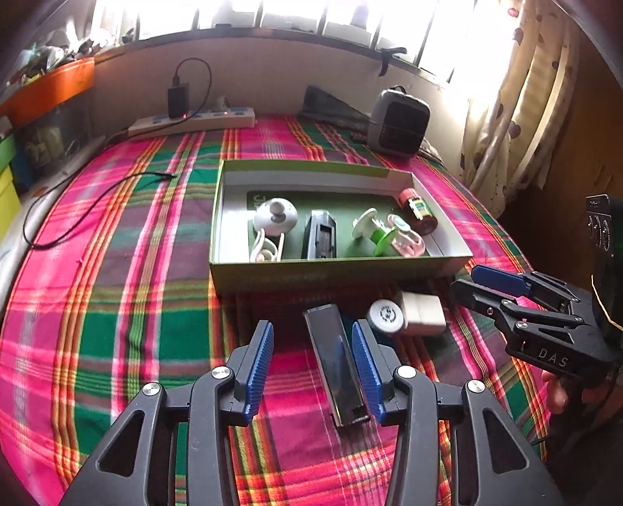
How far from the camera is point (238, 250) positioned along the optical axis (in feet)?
0.64

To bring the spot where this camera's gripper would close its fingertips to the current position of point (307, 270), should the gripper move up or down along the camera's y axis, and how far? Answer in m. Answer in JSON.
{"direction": "up", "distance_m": 0.031}

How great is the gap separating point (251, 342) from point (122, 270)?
0.15 m

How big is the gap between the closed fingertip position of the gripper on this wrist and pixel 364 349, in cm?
4.4

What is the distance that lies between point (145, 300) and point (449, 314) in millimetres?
262

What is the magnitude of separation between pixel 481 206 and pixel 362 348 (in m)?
0.46

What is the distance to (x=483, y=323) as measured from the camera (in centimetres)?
19.7

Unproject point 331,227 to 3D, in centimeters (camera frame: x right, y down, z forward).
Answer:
(1.7, -3.2, 20.1)

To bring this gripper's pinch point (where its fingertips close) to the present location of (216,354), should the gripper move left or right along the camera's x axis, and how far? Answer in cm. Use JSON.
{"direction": "left", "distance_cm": 6.1}

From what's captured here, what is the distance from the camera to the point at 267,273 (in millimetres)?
156

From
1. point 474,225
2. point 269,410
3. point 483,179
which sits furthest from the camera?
point 483,179

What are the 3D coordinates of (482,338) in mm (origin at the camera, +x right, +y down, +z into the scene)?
(168, 72, 184)

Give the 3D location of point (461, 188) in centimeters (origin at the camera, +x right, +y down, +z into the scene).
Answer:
(32.3, -16.5, 42.5)

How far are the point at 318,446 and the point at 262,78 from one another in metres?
0.60

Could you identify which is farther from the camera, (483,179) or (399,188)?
(483,179)

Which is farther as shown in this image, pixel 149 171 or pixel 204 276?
pixel 149 171

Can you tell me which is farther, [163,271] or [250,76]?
[250,76]

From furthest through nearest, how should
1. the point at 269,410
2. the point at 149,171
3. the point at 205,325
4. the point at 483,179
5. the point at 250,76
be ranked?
the point at 483,179 > the point at 250,76 > the point at 149,171 > the point at 205,325 > the point at 269,410

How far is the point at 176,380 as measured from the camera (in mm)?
121

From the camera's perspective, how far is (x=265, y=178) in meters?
0.25

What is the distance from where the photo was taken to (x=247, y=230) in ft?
0.69

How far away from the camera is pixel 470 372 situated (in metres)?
0.16

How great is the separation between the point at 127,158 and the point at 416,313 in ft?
1.44

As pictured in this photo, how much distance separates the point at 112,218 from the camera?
7.52 inches

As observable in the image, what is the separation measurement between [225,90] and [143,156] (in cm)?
25.6

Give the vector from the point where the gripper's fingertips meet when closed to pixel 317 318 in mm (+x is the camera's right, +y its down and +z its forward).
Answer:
(4, -2, 14)

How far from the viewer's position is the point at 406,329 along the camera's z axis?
0.533 ft
